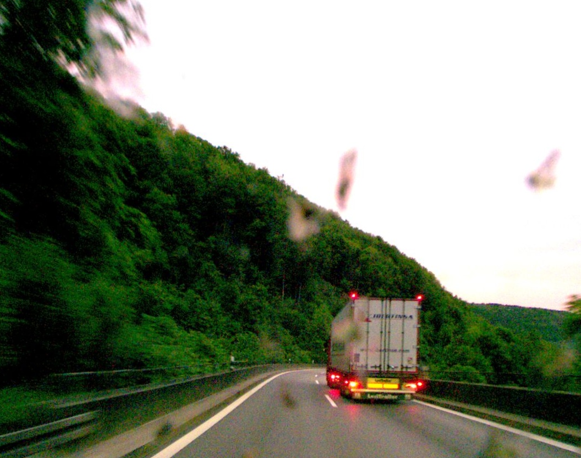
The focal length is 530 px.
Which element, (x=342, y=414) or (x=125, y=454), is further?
(x=342, y=414)

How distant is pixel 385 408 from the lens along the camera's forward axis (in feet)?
56.0

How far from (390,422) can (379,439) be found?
3.21 meters

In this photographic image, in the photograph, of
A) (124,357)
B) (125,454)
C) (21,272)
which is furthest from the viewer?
(124,357)

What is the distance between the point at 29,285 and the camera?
1394 centimetres

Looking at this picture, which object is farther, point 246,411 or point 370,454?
point 246,411

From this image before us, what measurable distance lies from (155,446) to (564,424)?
8.63 meters

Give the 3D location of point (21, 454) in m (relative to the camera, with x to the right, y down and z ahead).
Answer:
(-3.00, 2.45, 5.55)

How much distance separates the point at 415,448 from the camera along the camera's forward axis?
866 cm

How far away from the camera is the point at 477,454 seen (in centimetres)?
817

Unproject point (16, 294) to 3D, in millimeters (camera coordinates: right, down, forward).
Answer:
(-6986, 1657, 13622)

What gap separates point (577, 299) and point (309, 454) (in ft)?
98.4

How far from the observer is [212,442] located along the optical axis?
30.9ft

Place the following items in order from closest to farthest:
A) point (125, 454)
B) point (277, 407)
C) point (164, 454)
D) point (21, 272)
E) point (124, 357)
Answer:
point (125, 454)
point (164, 454)
point (21, 272)
point (277, 407)
point (124, 357)

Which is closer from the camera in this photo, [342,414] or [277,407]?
[342,414]

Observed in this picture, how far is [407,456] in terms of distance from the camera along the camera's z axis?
7.92 metres

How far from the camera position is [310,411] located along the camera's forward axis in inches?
601

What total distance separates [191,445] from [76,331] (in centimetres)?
893

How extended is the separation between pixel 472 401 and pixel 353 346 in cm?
435

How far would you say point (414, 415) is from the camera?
566 inches

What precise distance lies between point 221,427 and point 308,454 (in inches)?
152

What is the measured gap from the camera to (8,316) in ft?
42.1

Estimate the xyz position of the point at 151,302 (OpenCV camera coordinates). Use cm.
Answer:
(-1221, 641, 4679)
